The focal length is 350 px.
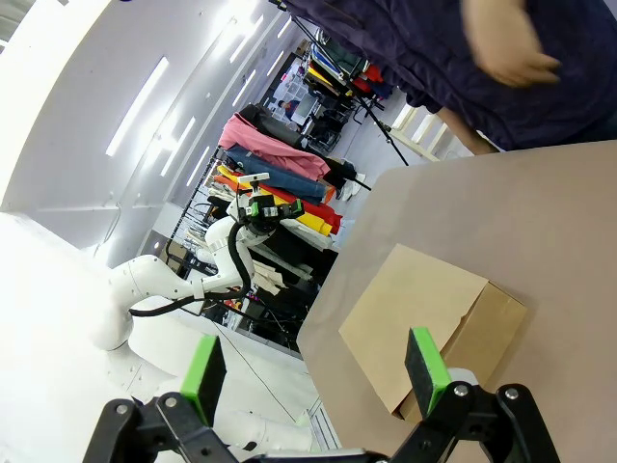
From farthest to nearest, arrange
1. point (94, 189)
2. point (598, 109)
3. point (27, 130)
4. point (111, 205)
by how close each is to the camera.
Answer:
point (111, 205)
point (94, 189)
point (27, 130)
point (598, 109)

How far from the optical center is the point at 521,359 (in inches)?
13.06

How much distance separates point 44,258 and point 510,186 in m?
2.123

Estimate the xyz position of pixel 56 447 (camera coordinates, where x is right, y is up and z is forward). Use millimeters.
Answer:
(-971, -803, 912)

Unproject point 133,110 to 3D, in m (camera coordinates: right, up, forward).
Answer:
(-1.702, 1.239, 2.947)

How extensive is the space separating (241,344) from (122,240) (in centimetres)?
348.5

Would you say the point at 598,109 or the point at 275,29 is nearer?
the point at 598,109

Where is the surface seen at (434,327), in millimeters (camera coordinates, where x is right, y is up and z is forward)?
(146, -104, 379)

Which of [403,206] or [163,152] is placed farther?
[163,152]

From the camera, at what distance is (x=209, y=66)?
14.042 ft

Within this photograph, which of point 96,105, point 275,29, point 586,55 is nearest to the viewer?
point 586,55

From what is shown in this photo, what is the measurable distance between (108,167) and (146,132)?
0.728 metres

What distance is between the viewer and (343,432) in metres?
0.576

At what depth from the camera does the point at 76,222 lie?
9.360 ft

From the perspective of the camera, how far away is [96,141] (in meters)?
2.545

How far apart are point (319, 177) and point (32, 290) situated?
178.1 cm

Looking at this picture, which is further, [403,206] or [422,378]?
[403,206]

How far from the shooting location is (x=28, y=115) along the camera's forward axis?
1.536m

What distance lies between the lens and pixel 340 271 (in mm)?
991

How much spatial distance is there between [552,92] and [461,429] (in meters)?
0.492

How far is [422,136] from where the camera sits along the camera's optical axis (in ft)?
8.849

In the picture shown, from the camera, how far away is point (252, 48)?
5067 millimetres

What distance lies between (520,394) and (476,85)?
0.469 m
